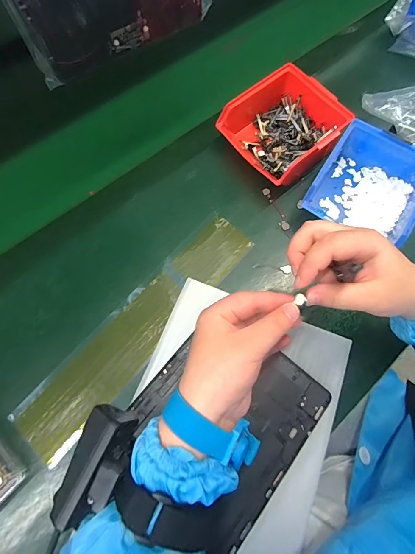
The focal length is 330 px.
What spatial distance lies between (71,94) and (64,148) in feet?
0.24

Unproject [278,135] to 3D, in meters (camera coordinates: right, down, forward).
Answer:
(0.100, -0.199, 0.433)

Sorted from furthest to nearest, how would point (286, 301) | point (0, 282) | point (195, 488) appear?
point (0, 282)
point (286, 301)
point (195, 488)

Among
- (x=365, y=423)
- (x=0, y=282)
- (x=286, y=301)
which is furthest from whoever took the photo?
(x=365, y=423)

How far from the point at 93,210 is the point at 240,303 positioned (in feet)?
0.85

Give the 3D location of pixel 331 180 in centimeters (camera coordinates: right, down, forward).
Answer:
(16.9, -13.2, 42.2)

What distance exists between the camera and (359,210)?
0.41 metres

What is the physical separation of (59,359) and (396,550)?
340 millimetres

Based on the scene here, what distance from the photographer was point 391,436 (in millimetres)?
453

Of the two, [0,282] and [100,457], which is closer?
[100,457]

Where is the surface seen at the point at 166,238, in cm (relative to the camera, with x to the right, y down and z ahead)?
(-5.0, -5.2, 42.6)

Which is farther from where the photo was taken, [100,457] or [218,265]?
[218,265]

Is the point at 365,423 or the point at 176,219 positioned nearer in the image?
the point at 176,219

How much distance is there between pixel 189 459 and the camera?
0.770 ft

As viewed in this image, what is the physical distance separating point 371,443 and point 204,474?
1.048 ft

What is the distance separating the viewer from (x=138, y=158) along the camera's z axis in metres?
0.48

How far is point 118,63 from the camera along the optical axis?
0.44m

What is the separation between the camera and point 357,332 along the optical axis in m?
0.37

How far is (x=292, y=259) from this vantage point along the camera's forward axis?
10.46 inches

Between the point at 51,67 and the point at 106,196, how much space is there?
0.17 m

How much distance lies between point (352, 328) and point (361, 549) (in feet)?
0.60

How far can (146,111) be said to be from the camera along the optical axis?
18.50 inches

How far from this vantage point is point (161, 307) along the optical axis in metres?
0.40
